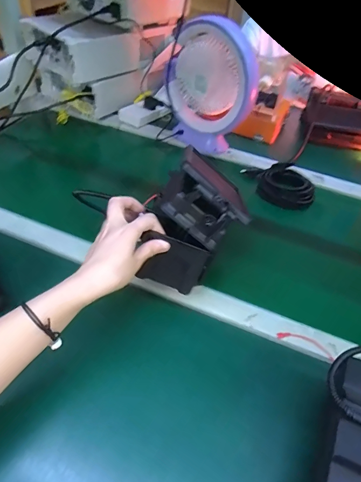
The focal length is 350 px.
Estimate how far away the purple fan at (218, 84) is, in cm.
81.6
